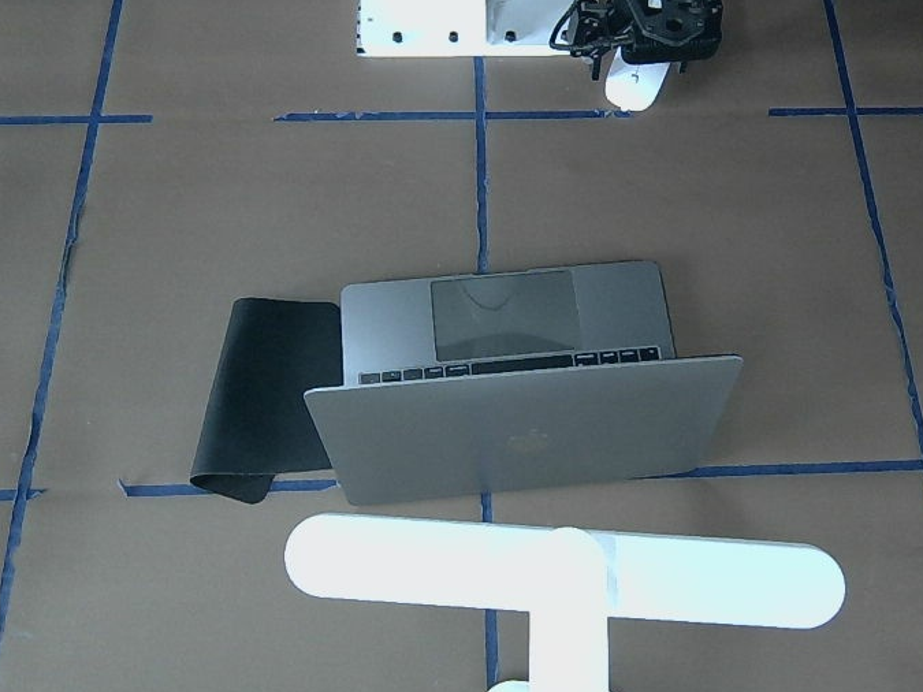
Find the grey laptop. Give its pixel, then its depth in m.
(454, 389), 0.650 m
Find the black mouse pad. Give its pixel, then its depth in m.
(259, 426), 0.839 m
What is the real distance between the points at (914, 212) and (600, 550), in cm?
66.2
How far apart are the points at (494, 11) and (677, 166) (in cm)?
26.4
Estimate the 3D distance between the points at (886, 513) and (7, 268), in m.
0.849
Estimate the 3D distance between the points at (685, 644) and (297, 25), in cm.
76.2
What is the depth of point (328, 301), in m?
0.897
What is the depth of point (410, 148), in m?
0.975
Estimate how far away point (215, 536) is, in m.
0.808
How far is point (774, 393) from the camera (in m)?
0.883
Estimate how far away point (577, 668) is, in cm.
43.5
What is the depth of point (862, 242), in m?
0.958
